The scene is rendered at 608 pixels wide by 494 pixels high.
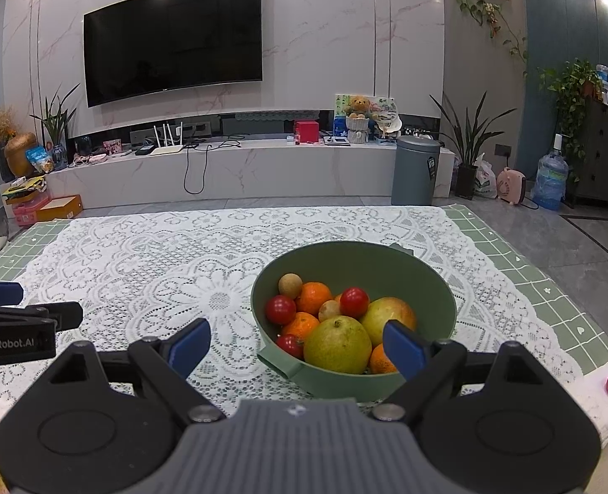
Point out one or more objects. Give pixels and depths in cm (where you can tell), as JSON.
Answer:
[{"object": "large yellow-green pear", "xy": [338, 346], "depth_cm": 25.7}, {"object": "reddish-yellow apple", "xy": [386, 312]}]

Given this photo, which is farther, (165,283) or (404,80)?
(404,80)

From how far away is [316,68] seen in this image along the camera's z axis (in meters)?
1.739

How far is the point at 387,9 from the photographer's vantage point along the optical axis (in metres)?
1.543

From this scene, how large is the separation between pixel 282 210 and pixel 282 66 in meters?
1.483

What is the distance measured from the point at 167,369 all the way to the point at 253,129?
208.6 cm

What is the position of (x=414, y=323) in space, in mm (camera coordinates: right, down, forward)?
(112, 77, 298)

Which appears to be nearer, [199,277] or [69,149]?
[199,277]

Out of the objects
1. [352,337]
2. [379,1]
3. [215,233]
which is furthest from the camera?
[379,1]

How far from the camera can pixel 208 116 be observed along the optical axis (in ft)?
6.125

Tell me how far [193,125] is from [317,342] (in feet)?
6.456

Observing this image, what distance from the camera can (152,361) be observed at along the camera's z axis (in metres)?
0.075

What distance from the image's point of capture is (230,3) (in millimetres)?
1410

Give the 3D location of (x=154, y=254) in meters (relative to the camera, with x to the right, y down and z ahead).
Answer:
(-0.262, 0.014, 0.507)

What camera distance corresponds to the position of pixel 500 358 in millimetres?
73

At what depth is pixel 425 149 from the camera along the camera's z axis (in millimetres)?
1524

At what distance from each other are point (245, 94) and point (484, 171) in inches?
66.89

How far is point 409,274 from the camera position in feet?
1.143
